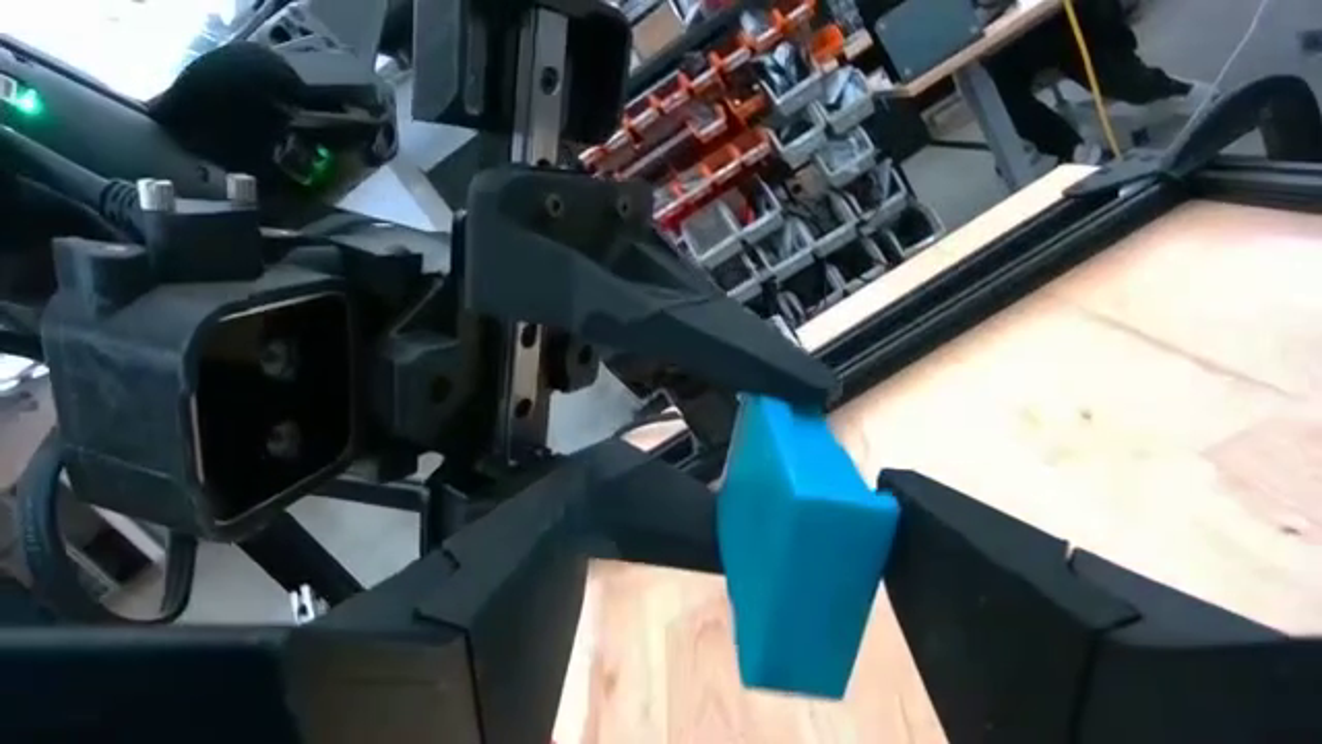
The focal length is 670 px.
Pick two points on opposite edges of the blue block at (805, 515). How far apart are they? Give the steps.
True span ≈ 4.3 cm
Opposite edges: (767, 686), (827, 424)
Span in the image = √((827 − 767)² + (686 − 424)²) = 269 px
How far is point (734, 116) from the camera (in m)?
1.965
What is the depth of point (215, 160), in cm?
18.4
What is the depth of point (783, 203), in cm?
202.8
